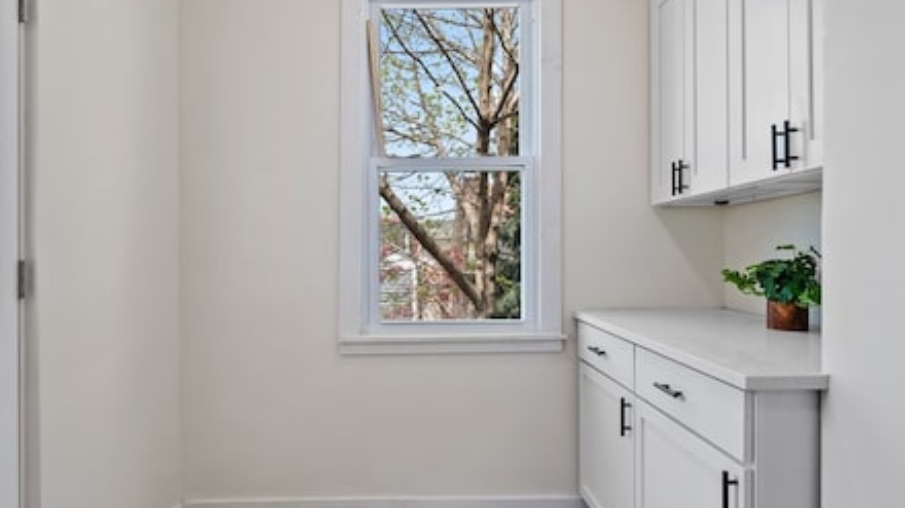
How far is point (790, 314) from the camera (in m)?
2.225
